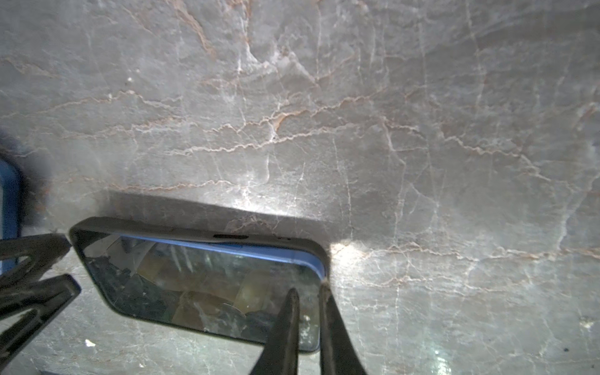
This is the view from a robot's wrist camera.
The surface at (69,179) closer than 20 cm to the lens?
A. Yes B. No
A. Yes
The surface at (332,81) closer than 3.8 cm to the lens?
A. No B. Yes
A. No
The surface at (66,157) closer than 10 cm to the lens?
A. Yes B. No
B. No
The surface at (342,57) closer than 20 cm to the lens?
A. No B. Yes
B. Yes
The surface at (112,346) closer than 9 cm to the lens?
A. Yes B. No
B. No
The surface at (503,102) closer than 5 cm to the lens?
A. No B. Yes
A. No
